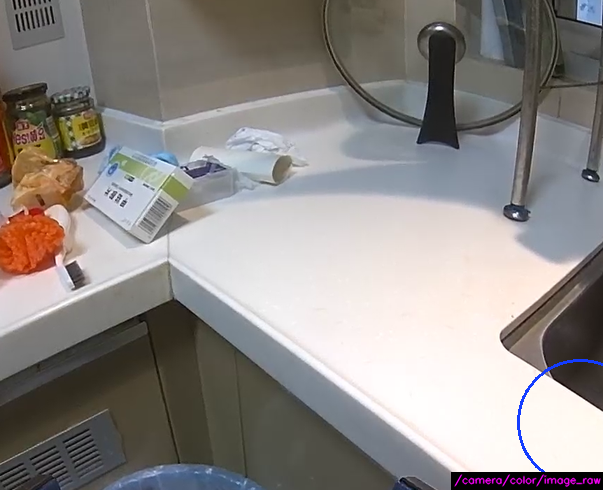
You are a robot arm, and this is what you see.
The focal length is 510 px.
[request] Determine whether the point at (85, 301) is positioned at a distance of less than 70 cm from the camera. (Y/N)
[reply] Y
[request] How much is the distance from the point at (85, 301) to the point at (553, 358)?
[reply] roughly 38 cm
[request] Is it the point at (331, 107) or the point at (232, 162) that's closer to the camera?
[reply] the point at (232, 162)
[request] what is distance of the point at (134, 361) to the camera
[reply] roughly 46 cm
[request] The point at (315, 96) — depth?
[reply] roughly 76 cm
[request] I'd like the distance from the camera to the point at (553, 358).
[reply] roughly 39 cm
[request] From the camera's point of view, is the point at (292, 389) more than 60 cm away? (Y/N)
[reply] N
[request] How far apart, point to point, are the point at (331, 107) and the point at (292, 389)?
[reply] roughly 55 cm
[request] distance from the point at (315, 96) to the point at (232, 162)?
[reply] roughly 24 cm
